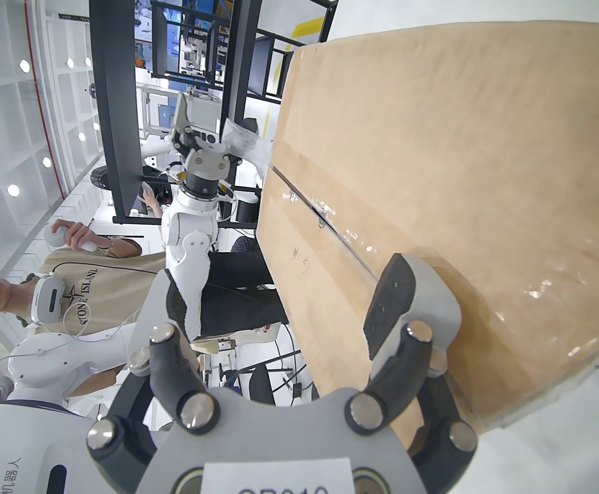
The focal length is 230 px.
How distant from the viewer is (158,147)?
1.346 m

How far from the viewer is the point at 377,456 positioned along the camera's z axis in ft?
0.167

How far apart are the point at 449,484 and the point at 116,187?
84.6cm

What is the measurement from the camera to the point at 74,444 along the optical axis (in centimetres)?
31.2

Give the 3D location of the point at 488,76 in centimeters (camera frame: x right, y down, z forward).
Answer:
(8.2, -7.2, 8.4)

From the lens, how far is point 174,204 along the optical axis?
420mm

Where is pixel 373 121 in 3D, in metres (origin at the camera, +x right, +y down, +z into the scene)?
(0.051, -0.080, 0.138)

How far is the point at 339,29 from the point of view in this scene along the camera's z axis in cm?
42.4

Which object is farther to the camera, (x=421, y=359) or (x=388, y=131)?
(x=388, y=131)

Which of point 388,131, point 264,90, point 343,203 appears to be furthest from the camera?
point 264,90

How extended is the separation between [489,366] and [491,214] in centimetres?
5.8

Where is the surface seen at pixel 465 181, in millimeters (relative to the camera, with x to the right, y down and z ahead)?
(73, -28, 92)

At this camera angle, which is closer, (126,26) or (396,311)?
(396,311)

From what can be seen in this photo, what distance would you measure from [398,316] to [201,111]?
421.1 cm

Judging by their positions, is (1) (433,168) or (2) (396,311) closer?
(2) (396,311)

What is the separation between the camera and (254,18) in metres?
0.496

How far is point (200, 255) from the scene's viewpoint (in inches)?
18.41

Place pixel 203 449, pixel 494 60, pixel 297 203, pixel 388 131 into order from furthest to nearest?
pixel 297 203 → pixel 388 131 → pixel 494 60 → pixel 203 449

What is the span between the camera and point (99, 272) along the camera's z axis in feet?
2.231

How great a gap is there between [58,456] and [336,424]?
0.489 meters

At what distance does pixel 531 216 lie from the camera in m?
0.075

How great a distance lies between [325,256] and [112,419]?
0.503 ft

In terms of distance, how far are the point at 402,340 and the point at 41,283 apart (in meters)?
0.826
